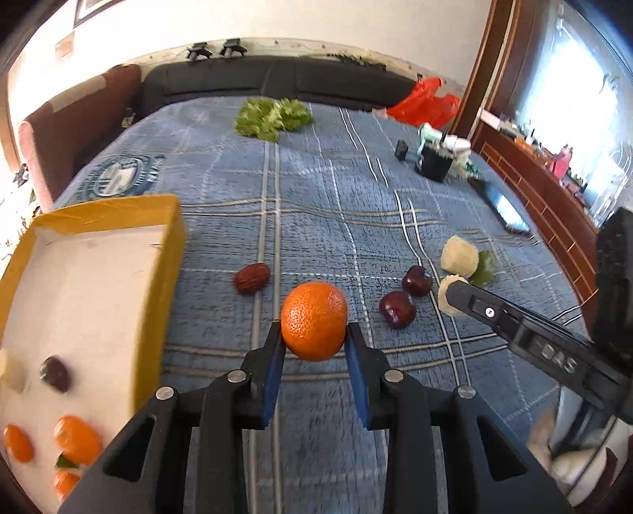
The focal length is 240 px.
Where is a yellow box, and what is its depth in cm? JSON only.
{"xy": [174, 253], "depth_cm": 16.6}
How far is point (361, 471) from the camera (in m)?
0.108
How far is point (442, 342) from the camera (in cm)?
17.5
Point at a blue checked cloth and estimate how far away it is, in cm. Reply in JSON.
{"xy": [317, 198], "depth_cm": 26.4}
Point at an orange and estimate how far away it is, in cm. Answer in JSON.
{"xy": [315, 326], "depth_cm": 9.6}
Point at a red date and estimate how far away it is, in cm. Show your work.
Position in the image: (252, 278)
Opposite edges: (245, 266), (259, 291)
Size in pixels = sqrt((259 - 245)^2 + (291 - 266)^2) = 29 px
Real size: about 2.1 cm
Depth = focal length * real size / size in pixels = 240 * 2.1 / 29 = 17.4 cm
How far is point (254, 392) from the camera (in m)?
0.072
